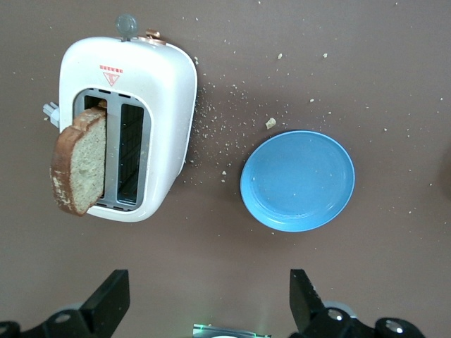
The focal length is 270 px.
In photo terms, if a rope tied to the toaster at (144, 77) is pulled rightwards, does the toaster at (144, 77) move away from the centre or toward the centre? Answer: Toward the centre
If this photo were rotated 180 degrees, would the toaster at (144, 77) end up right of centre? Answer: Yes
